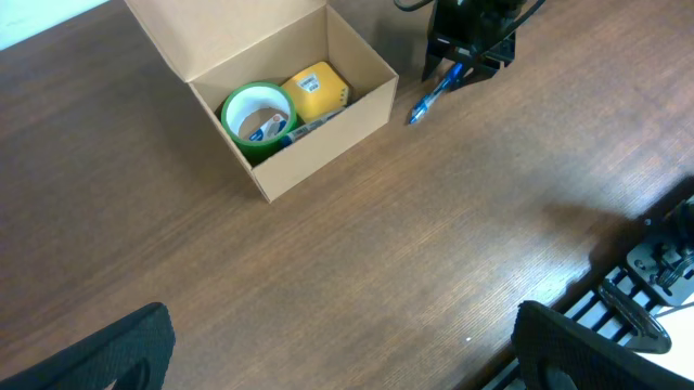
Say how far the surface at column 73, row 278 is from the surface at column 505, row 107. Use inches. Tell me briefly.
I get 23.3 in.
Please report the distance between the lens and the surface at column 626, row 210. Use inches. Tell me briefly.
Roughly 17.3 in from the viewpoint.
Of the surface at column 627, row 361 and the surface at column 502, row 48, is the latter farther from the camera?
yes
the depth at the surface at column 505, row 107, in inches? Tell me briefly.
It's 19.2 in away.
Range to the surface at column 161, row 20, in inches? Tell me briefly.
About 15.1 in.
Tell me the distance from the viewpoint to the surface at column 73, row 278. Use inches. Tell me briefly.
Somewhere near 16.1 in.
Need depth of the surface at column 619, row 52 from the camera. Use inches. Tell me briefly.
Depth: 20.5 in.
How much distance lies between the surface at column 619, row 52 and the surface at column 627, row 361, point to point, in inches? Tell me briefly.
approx 24.8 in
